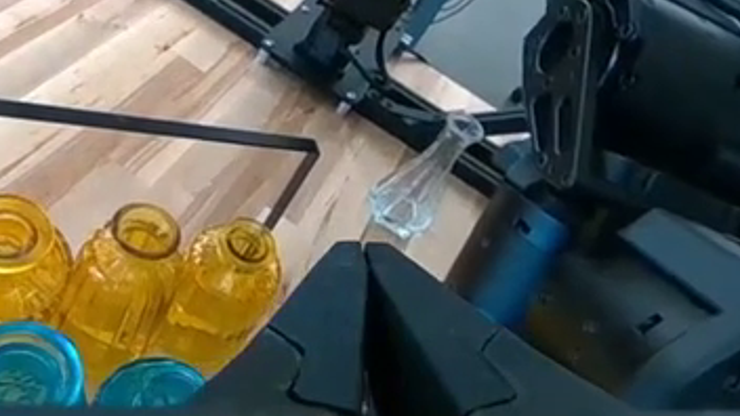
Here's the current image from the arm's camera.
### Could you tell me how far apart the surface at x=717, y=85 and the surface at x=131, y=106 really are (inches)? A rough figure will do.
20 inches

### How much distance separates the camera from the surface at x=213, y=255 (inches)? A rough figure will do.
15 inches

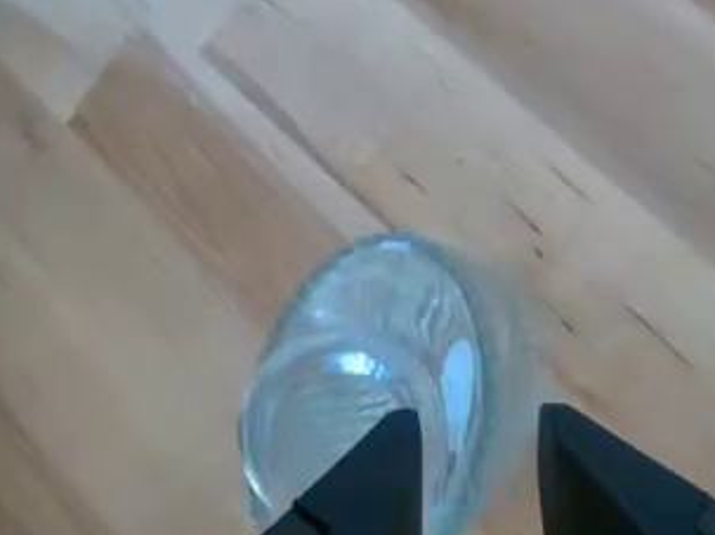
### Could you tell me how far apart the surface at x=121, y=481 and the surface at x=324, y=173 really are (inches)? A rough figure will do.
4 inches

### How much distance separates the camera from the surface at x=121, y=481 (inches)? A rough figure will do.
9 inches

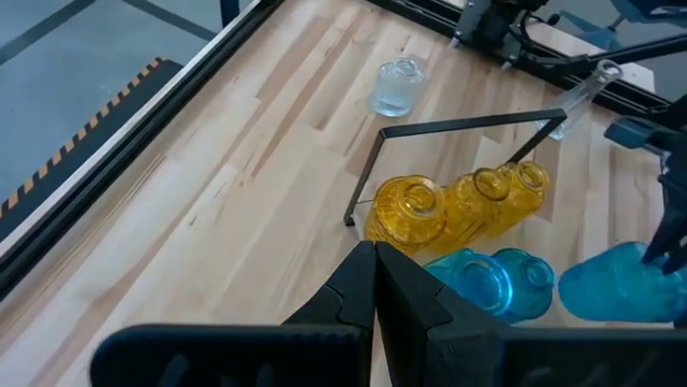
### Could you tell me how far apart the surface at x=41, y=158 and the surface at x=134, y=240 really are (inches)? A rough figure will do.
51 inches

### How much distance separates the camera from the surface at x=41, y=158 (inches)? A rough figure will do.
51 inches

